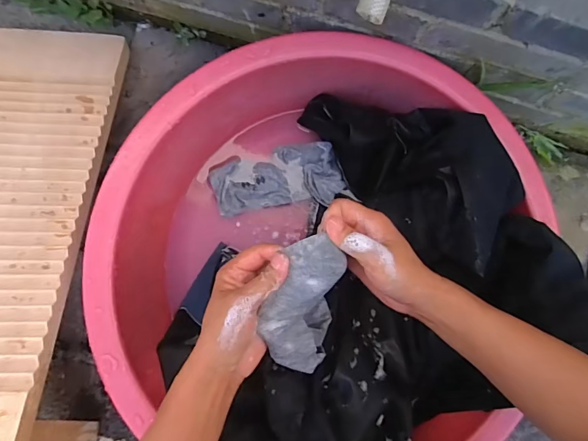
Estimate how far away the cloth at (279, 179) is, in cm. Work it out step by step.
Edge pixels: (212, 192), (341, 170)
Real size ≈ 18.3 cm
Apparent size = √((341 - 212)² + (192 - 170)²) = 131 px
Focal length ≈ 410 px
Distance = focal length × real size / apparent size = 410 × 18.3 / 131 = 57.3 cm
